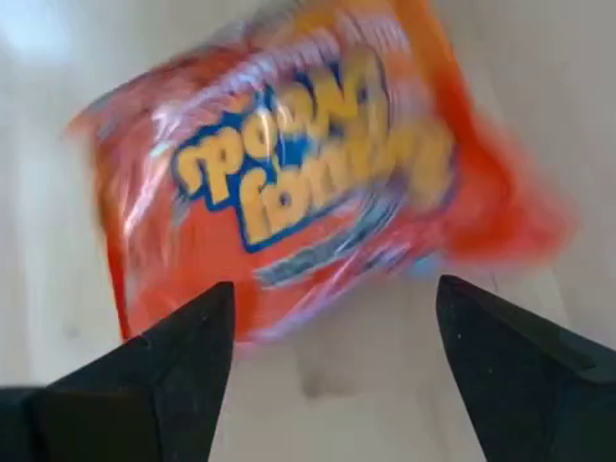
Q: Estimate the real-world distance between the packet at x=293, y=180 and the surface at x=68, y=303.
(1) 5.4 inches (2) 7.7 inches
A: 1
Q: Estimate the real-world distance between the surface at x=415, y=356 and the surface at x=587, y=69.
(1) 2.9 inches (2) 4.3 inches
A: 2
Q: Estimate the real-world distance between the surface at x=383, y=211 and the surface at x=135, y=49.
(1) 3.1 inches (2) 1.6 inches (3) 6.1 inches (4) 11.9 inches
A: 3
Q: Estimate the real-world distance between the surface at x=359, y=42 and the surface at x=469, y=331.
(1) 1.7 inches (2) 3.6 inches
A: 2
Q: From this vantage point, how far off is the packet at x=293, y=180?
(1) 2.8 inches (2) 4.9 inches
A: 2
